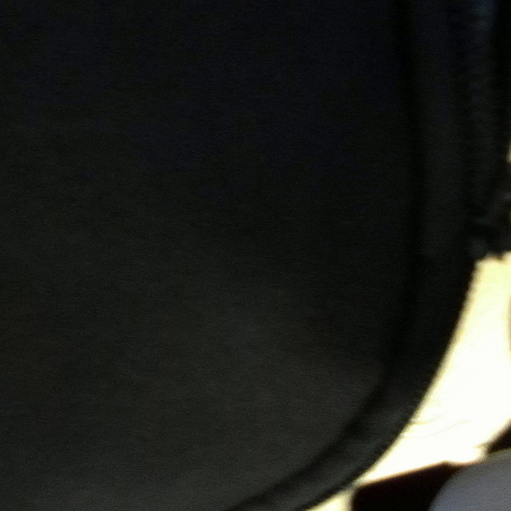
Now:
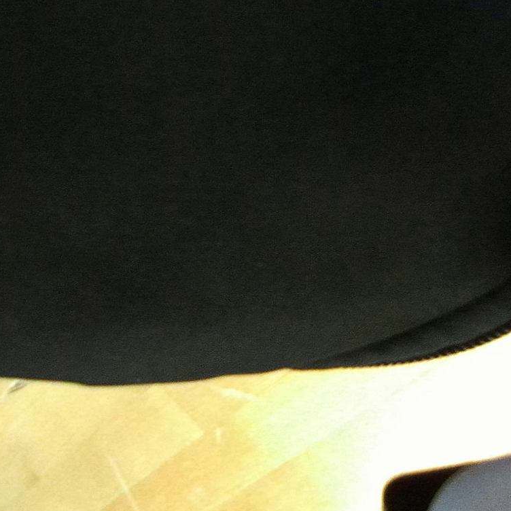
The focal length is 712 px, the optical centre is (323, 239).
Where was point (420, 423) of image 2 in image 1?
out of view
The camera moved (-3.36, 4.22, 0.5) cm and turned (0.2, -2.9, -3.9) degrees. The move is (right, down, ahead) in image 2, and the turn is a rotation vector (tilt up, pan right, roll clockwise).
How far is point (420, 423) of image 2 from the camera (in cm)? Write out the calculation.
Same point in image 1: out of view, so can't triangulate
Depth by eye: about 25.2 cm
